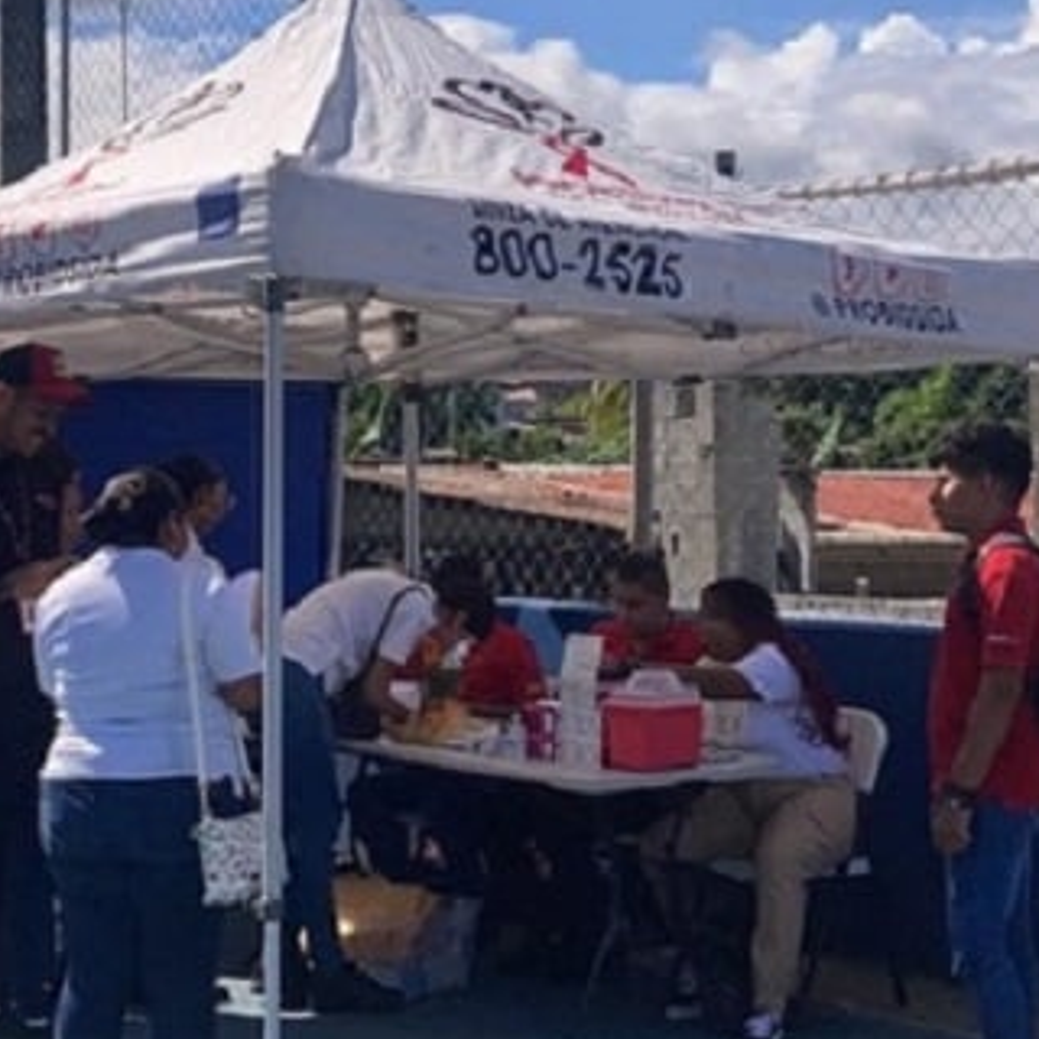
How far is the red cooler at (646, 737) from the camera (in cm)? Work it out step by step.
Opposite edges: (601, 734), (704, 734)
Physical span ≈ 29.4 cm
Apparent span = 704 − 601 = 103 px
Focal length ≈ 2490 px
Distance = focal length × physical span / apparent span = 2490 × 29.4 / 103 = 710.7 cm
